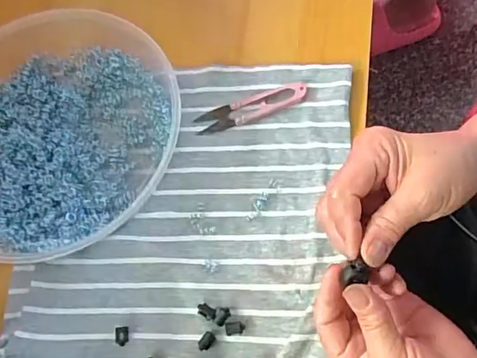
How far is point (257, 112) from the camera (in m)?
0.427
